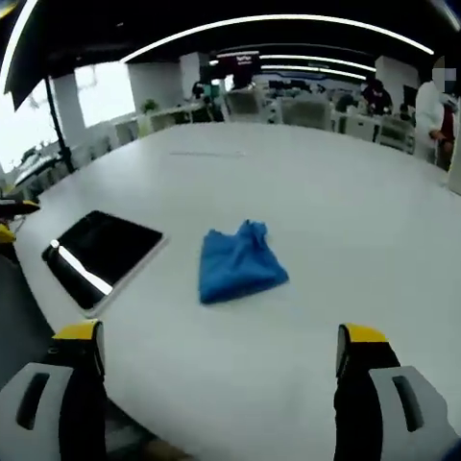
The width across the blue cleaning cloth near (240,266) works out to 8.7 cm.
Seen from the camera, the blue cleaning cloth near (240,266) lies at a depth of 21.4 cm.
